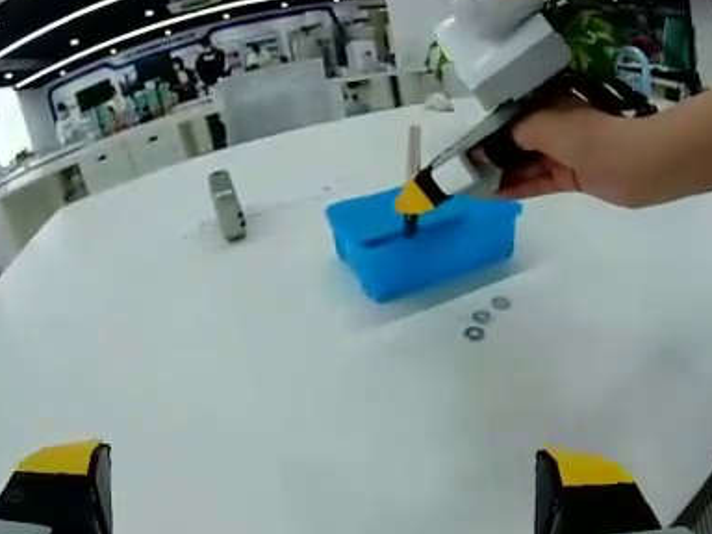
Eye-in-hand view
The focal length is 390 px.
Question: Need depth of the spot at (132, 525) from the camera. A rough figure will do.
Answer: 7 in.

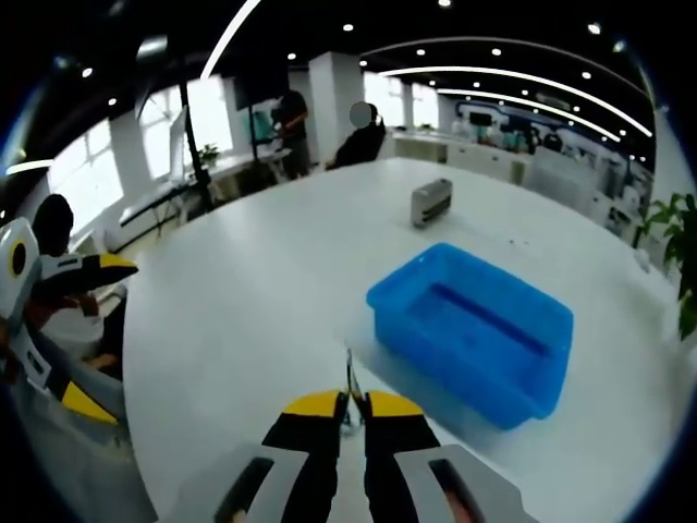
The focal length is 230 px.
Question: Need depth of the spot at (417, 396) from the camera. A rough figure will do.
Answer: 6 in.

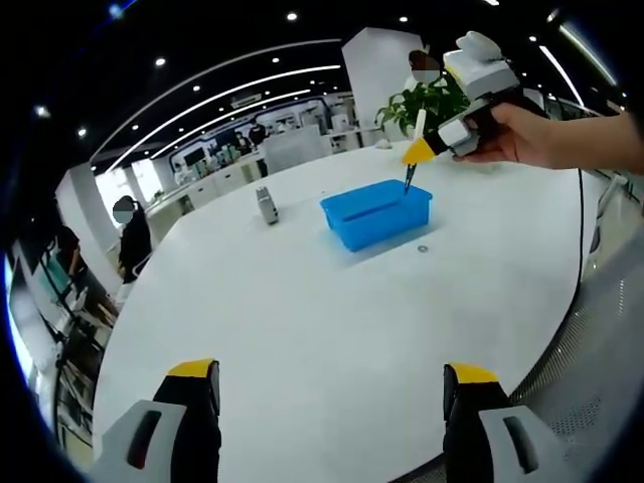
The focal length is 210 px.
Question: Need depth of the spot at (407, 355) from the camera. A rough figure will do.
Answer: 7 in.

